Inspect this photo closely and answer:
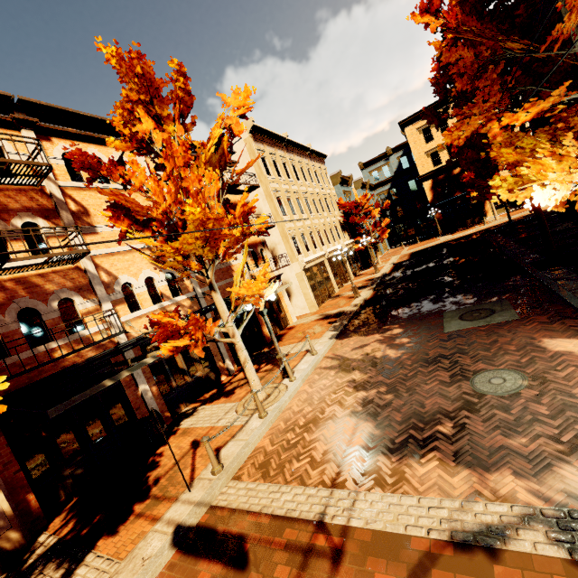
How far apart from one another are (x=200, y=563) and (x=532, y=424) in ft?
19.5

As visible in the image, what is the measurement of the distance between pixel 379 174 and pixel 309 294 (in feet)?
124

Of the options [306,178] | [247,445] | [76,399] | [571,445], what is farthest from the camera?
[306,178]

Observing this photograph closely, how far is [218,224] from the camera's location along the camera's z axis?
7.28 metres

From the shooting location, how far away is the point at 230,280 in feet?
50.7

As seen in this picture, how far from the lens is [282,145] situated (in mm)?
23531

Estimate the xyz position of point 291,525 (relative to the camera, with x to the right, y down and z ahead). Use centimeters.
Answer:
(4, 386, 472)

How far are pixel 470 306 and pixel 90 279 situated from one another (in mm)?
13459

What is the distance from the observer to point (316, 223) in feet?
82.4

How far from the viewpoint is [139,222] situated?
7816 mm

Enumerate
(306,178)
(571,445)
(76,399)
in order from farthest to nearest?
(306,178)
(76,399)
(571,445)

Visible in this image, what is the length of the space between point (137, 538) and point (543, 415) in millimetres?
7777

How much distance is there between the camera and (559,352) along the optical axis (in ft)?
20.8

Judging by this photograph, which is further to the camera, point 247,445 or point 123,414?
point 123,414

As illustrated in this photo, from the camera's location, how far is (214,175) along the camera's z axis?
846 cm

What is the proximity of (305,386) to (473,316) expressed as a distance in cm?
618

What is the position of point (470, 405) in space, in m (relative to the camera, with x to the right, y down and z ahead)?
(3.64, 2.35, 5.81)

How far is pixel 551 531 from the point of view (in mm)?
3340

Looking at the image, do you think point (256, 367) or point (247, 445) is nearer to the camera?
point (247, 445)

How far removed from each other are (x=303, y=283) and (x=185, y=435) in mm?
12960

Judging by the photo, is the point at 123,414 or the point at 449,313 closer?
the point at 123,414

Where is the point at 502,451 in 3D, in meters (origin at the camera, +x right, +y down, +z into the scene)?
(3.38, 2.57, 4.57)

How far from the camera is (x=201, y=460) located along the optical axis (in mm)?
7430
